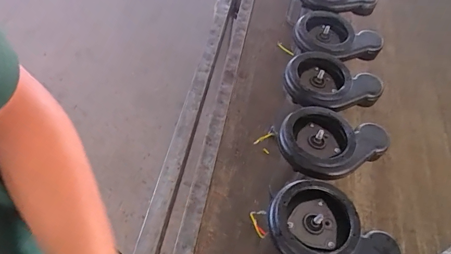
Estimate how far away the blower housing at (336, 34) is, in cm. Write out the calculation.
Edges: (294, 26), (383, 46)
Real size ~ 17.9 cm
Size in the image = sqrt((383 - 294)**2 + (46 - 26)**2) = 91 px
Focal length ~ 350 px
Distance = focal length * real size / size in the image = 350 * 17.9 / 91 = 68.8 cm
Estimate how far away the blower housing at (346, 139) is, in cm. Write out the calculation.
Edges: (281, 123), (381, 155)
Real size ~ 16.2 cm
Size in the image = sqrt((381 - 281)**2 + (155 - 123)**2) = 105 px
Distance = focal length * real size / size in the image = 350 * 16.2 / 105 = 54.0 cm
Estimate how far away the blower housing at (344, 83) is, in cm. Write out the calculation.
Edges: (284, 75), (383, 89)
Real size ~ 17.5 cm
Size in the image = sqrt((383 - 284)**2 + (89 - 75)**2) = 100 px
Distance = focal length * real size / size in the image = 350 * 17.5 / 100 = 61.2 cm
